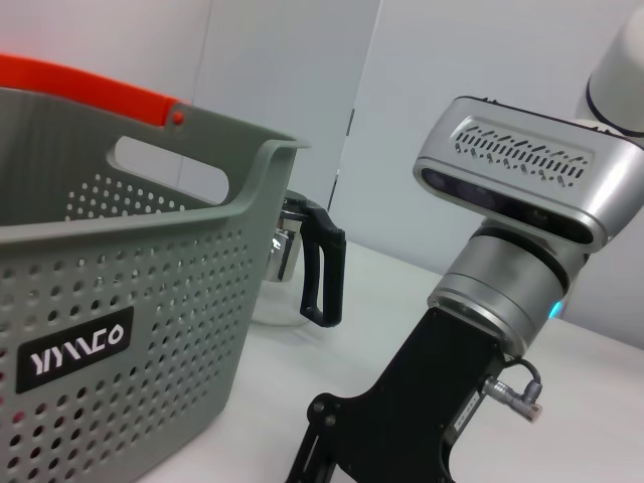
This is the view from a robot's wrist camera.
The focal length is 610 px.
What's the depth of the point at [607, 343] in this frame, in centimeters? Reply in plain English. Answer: In camera coordinates, the point at [607, 343] has a depth of 80.8 cm.
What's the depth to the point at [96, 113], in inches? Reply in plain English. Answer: Seen from the camera, the point at [96, 113] lies at a depth of 18.5 in.
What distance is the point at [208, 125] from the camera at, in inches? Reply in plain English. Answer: The depth of the point at [208, 125] is 17.0 in.
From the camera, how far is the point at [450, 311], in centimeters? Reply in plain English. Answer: The point at [450, 311] sits 31.0 cm from the camera.
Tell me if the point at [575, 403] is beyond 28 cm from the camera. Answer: Yes.
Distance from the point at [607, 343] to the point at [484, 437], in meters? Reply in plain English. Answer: Between the point at [484, 437] and the point at [607, 343], the distance is 0.404 m.
